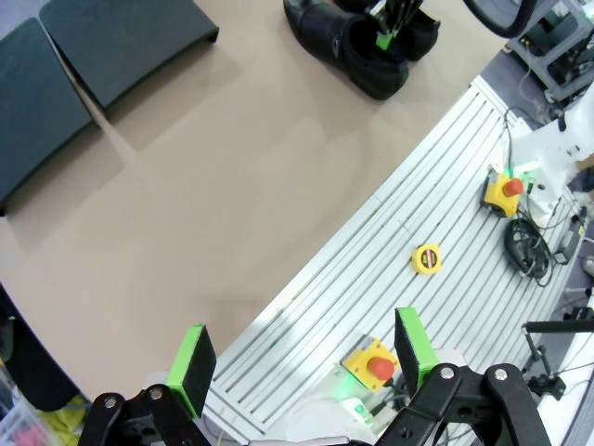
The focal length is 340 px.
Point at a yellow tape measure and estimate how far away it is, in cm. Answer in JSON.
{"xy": [427, 257], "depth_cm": 64.8}
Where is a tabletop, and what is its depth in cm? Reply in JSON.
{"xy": [232, 204], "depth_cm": 47.3}
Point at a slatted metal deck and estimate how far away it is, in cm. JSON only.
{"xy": [445, 186], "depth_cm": 70.8}
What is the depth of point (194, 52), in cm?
50.1
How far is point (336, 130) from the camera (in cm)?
52.4
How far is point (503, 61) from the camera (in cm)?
191.9
